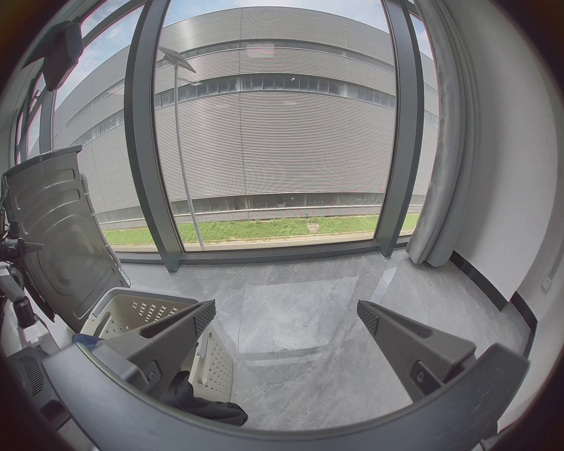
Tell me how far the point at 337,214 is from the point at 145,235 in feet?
4.44

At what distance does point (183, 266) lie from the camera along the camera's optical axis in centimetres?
90.5

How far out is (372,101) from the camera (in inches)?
25.32

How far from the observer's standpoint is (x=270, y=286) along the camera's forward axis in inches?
31.21

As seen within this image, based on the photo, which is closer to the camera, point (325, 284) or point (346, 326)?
point (346, 326)

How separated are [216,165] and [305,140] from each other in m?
0.49

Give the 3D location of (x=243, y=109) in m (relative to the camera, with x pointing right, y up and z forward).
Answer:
(-0.190, 0.573, 0.629)

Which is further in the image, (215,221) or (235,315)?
(215,221)

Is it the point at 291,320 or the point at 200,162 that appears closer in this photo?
the point at 291,320

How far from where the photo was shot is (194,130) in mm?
642

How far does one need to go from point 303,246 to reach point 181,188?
0.85m

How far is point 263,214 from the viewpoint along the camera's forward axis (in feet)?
2.98

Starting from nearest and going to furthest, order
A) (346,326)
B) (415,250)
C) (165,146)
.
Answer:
(346,326) < (165,146) < (415,250)

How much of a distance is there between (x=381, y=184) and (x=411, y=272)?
623mm

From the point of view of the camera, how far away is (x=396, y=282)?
0.75 metres

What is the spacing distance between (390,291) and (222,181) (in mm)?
1115

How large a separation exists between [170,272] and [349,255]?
1214 mm

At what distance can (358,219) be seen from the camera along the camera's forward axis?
1.00m

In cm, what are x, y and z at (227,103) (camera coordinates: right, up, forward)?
(-26.9, 60.0, 60.6)

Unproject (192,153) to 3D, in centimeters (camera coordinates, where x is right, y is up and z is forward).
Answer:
(-47.8, 38.2, 69.7)

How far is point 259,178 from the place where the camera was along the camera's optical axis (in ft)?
2.65

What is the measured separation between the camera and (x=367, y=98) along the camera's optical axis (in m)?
0.64

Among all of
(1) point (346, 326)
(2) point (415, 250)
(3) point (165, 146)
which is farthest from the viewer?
(2) point (415, 250)
